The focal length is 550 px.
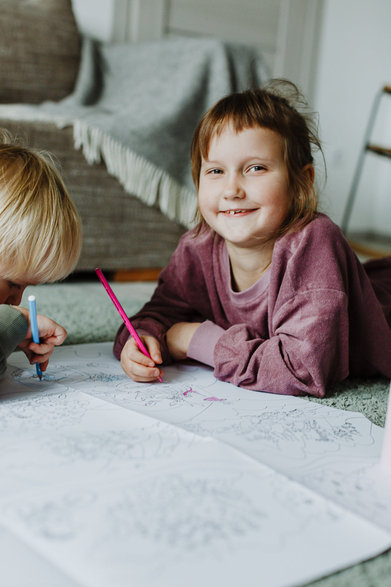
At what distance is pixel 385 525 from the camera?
42 centimetres

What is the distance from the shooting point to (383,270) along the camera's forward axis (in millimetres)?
1075

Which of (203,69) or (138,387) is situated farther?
(203,69)

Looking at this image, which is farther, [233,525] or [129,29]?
[129,29]

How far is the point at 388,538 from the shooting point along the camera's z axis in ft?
1.32

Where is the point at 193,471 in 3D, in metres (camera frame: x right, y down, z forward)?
(0.00, 0.15, 0.47)

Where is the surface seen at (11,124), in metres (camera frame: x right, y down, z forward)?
(-0.45, -0.41, 1.34)

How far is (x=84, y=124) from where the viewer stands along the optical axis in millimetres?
1452

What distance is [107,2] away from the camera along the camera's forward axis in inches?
87.9

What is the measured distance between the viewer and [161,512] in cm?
41

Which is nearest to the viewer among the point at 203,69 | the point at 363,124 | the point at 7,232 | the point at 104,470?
the point at 104,470

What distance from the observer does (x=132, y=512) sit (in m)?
0.40

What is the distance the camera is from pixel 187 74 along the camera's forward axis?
1646mm

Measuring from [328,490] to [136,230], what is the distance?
1233mm

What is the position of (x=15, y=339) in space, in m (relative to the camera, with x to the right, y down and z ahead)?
(-0.21, 0.05, 0.63)

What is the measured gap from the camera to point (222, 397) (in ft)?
2.23

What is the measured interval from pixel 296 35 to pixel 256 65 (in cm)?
136

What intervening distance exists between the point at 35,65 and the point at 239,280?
1224 millimetres

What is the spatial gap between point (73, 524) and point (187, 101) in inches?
56.7

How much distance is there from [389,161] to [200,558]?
3.14 metres

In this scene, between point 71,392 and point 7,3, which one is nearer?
point 71,392

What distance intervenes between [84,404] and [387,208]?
2909 millimetres

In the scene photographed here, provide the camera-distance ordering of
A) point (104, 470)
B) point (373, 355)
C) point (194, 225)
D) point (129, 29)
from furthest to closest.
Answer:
point (129, 29) → point (194, 225) → point (373, 355) → point (104, 470)
